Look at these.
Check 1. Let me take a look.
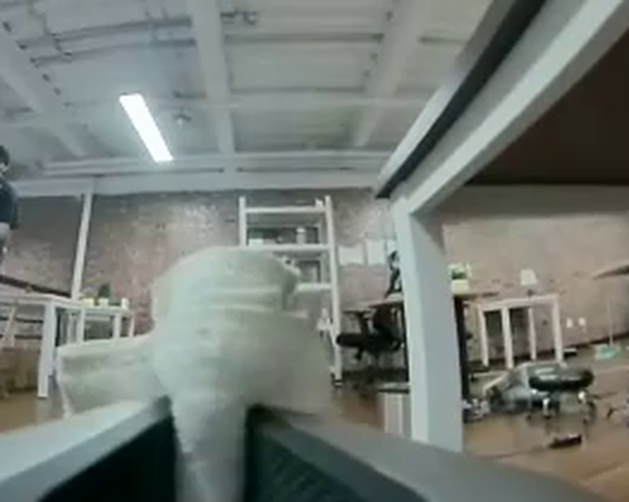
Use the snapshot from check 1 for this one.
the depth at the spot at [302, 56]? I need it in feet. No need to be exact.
roughly 10 feet
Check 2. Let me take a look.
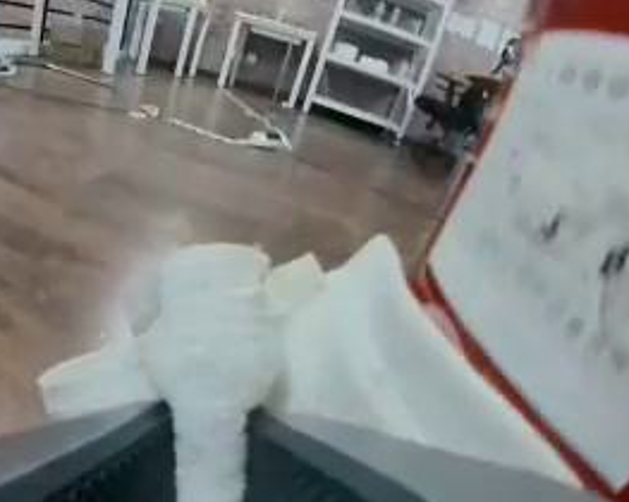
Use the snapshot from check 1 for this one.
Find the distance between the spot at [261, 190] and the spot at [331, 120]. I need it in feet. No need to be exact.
roughly 4 feet
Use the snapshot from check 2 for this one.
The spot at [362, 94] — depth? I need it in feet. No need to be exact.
roughly 13 feet
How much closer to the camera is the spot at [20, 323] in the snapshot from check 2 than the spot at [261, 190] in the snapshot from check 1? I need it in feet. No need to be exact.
14 feet
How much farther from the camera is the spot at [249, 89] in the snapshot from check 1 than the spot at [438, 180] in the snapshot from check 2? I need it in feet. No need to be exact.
4 feet
